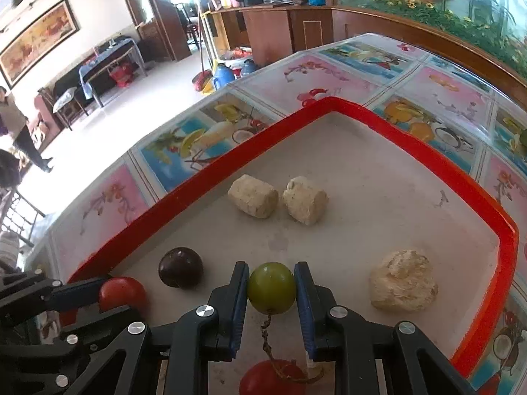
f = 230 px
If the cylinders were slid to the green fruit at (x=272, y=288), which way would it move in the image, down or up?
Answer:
down
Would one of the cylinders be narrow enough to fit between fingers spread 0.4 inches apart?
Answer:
no
